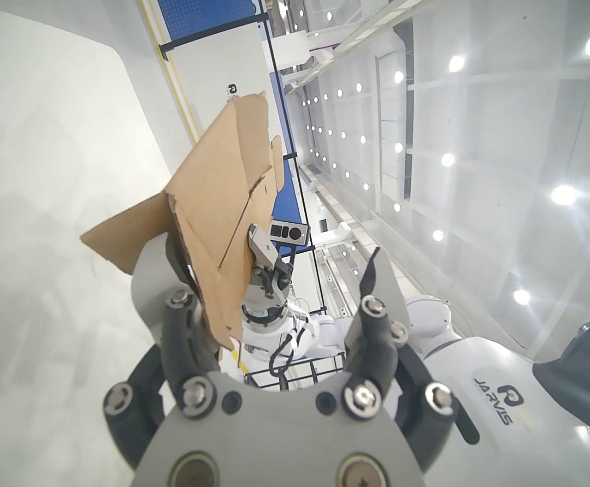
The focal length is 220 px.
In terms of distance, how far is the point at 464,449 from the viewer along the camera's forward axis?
28.5 cm

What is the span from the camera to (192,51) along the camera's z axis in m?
2.24

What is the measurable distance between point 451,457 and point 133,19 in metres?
3.10

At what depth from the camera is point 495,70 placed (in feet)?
7.33

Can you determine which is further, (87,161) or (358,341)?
(87,161)

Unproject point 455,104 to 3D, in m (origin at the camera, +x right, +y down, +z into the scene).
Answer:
(2.455, -2.014, 2.924)

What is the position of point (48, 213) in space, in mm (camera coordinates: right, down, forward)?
(-254, -37, 223)

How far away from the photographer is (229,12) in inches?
81.50

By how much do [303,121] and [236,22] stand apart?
4.85 metres

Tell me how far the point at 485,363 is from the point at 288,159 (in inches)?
116.23

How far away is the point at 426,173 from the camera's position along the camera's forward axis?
3.88m

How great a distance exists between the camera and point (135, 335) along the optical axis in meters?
0.31

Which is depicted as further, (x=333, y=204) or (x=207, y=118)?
(x=333, y=204)

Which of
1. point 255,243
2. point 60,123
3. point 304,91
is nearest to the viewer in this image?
point 255,243

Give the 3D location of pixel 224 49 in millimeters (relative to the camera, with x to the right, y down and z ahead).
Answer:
(-613, -2113, 2236)

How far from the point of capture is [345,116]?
5.81 meters

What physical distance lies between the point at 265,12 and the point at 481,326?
5.18 meters

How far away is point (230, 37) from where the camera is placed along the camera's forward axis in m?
2.18

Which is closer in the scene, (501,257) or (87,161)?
(87,161)

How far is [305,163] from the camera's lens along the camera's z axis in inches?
284.23

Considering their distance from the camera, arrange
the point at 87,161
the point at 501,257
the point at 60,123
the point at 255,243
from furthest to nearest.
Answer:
the point at 501,257, the point at 87,161, the point at 60,123, the point at 255,243

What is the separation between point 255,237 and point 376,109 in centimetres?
577.1

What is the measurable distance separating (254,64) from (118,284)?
2.87 m
